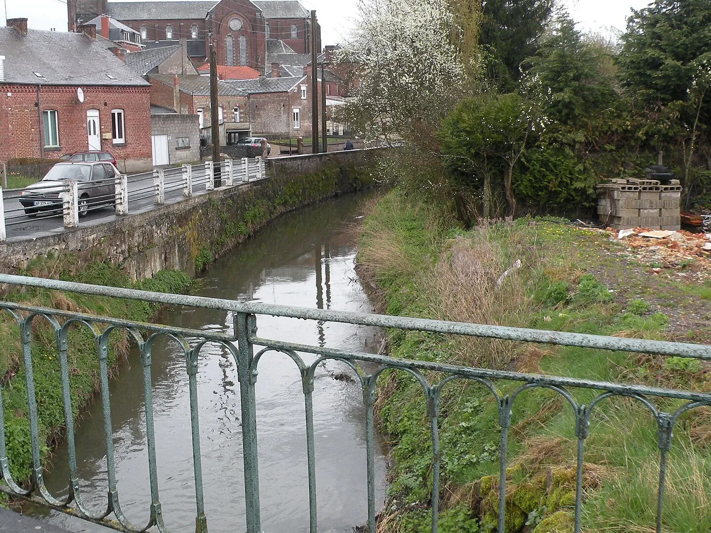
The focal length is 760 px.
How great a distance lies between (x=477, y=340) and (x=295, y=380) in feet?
11.9

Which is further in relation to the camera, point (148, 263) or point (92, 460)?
point (148, 263)

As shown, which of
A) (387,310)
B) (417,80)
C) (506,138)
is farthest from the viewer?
(417,80)

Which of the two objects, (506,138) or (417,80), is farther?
(417,80)

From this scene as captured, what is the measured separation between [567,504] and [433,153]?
42.6 ft

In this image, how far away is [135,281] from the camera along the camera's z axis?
14.7m

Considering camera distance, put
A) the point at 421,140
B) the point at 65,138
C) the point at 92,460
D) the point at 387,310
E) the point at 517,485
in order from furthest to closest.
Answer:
the point at 65,138 → the point at 421,140 → the point at 387,310 → the point at 92,460 → the point at 517,485

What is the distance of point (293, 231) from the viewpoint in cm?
2532

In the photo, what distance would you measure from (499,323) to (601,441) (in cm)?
239

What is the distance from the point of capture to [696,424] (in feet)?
16.3

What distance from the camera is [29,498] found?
3.21 metres

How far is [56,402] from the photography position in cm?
860

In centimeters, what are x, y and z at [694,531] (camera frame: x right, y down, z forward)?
(152, 119, 354)

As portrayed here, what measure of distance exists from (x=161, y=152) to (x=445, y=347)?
33994mm

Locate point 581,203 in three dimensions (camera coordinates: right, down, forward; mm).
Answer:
(4267, -1194, 14589)

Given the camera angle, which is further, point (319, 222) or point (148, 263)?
point (319, 222)

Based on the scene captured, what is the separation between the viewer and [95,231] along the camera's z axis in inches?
529

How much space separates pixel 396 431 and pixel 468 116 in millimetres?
8310

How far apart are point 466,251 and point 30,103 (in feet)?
85.5

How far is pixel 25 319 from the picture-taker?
318 cm

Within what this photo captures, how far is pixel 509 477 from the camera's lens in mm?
5319

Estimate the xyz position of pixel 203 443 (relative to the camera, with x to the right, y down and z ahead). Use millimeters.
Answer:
(-1648, 1919, 8149)

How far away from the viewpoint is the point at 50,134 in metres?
32.0
